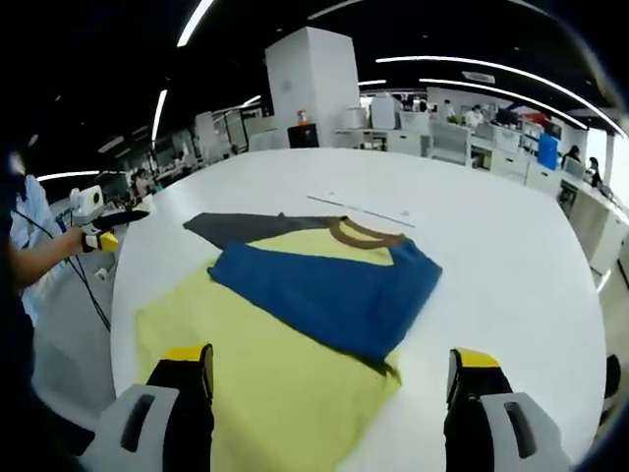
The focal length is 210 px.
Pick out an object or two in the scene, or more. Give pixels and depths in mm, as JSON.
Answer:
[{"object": "brown collar", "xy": [364, 234], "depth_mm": 343}]

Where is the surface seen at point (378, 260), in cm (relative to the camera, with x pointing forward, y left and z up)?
(28.7, -7.5, -1.0)

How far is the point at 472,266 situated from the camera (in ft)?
0.825

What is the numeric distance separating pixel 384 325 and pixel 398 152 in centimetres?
230.5

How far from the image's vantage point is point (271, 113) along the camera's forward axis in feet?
9.468

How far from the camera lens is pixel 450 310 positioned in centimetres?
20.5

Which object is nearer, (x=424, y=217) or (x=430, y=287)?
(x=430, y=287)

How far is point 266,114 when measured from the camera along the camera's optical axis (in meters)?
2.960

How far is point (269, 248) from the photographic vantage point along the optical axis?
1.133ft

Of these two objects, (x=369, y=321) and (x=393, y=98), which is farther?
(x=393, y=98)

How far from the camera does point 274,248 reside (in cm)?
34.3

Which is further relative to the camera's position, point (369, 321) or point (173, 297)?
point (173, 297)

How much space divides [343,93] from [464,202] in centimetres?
312.5

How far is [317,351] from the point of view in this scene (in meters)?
0.193

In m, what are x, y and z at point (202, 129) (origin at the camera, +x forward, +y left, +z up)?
(4.122, 3.283, 3.307)

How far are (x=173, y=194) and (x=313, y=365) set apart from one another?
1.282 metres

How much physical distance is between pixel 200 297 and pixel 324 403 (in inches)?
9.23

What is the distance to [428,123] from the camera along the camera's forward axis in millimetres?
1617
